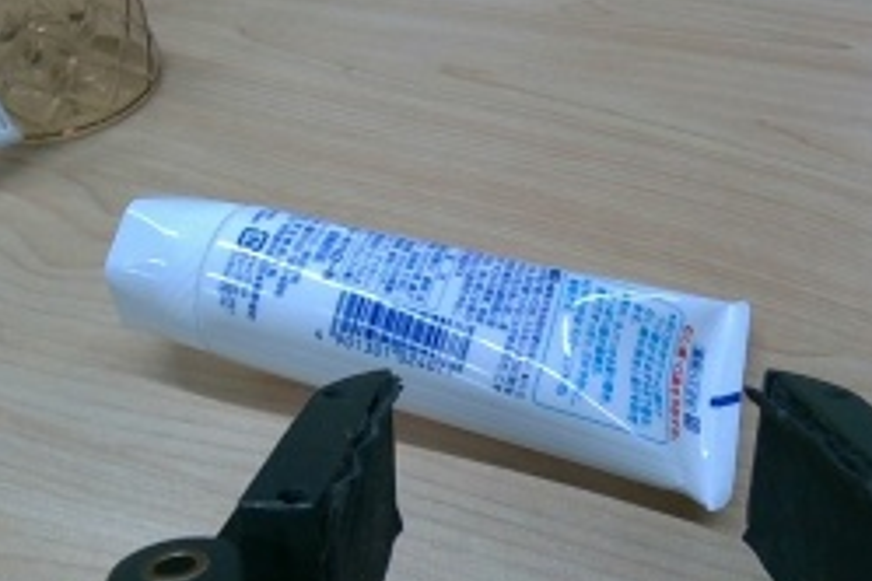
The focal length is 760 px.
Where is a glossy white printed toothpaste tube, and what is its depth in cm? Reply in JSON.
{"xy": [436, 334], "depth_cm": 17.3}
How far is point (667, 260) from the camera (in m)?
0.222
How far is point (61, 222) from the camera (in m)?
0.241
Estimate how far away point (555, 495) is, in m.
0.178
